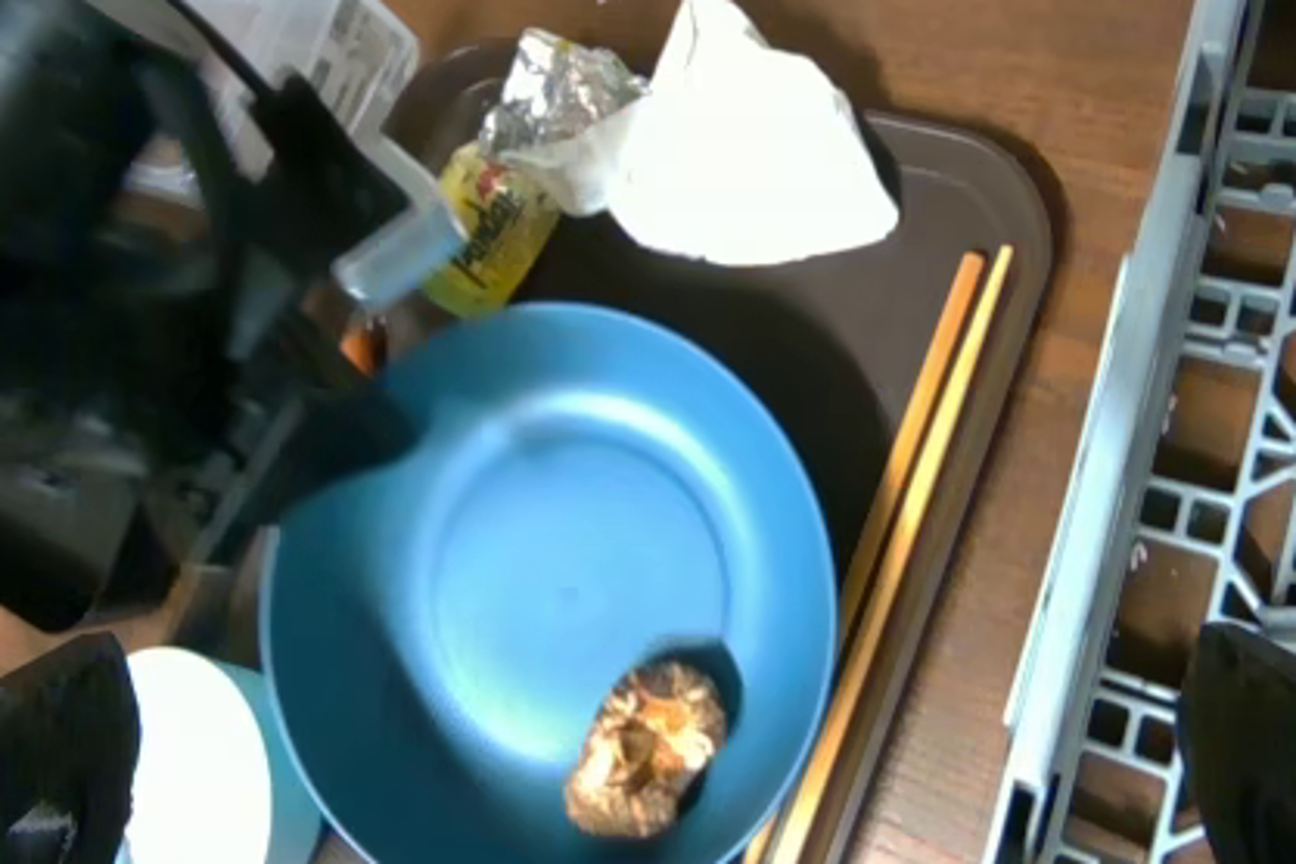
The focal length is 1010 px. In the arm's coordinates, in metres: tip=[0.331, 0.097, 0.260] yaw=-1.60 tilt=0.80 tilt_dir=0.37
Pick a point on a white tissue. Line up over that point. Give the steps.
White tissue: pixel (750, 191)
Going straight down, the gripper lands at: (971, 672)
Gap right in the image ≈ -0.065 m
Gap up in the image ≈ 0.173 m
Image right, in the arm's axes = (cos(yaw), sin(yaw)) = (cos(-1.60), sin(-1.60)) = (-0.029, -1.000)
Image up, in the arm's axes = (-sin(yaw), cos(yaw)) = (1.000, -0.029)
Move = gap right × image right + gap up × image up = -0.065 × (-0.029, -1.000) + 0.173 × (1.000, -0.029) = (0.175, 0.060) m
New position = tip + move = (0.331, 0.097) + (0.175, 0.060) = (0.506, 0.157) m
Length of the move = √(0.175² + 0.060²) = 0.185 m
Lined up before moving (within 0.02 m)? 0.185 ≥ 0.02, so no
